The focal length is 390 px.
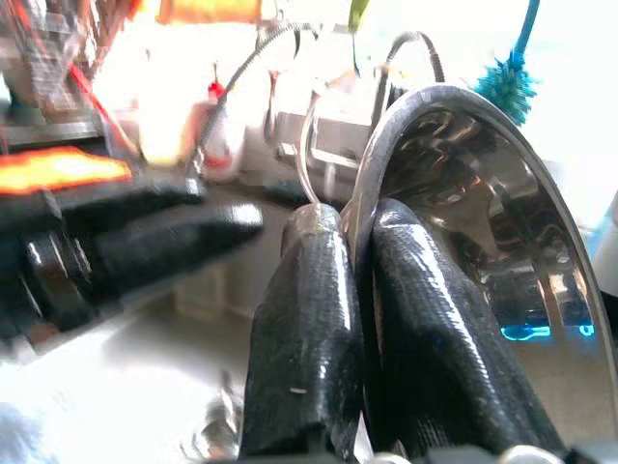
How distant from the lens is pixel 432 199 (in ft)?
0.52

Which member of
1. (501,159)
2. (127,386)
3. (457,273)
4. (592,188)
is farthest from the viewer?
(127,386)

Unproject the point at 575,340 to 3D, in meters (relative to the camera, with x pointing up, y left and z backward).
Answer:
(-0.049, -0.117, -0.166)

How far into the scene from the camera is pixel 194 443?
1.473 feet

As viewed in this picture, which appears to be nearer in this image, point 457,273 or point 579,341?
point 457,273

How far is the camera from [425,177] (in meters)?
0.15

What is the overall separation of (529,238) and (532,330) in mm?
42

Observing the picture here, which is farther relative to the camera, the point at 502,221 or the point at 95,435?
the point at 95,435

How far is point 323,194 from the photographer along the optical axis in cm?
54.0

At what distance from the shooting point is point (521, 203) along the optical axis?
0.549ft

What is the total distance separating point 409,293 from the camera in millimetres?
62

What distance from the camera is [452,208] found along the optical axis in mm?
163

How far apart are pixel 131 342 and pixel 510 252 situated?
56.7cm

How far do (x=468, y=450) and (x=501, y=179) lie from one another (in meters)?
0.14

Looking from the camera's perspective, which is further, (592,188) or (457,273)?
(592,188)

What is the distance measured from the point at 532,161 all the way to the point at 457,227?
0.04m

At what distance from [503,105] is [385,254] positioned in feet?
1.02

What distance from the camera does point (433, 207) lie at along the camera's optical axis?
16.1 centimetres

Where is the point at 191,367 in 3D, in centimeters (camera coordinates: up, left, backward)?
(-20.2, 16.5, -55.5)

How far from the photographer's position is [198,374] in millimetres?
543

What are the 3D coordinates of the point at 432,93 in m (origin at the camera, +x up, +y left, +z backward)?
(0.040, -0.038, -0.115)

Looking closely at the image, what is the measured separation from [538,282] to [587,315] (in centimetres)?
2.3

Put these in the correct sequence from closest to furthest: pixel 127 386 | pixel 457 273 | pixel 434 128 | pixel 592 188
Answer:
pixel 457 273 < pixel 434 128 < pixel 592 188 < pixel 127 386
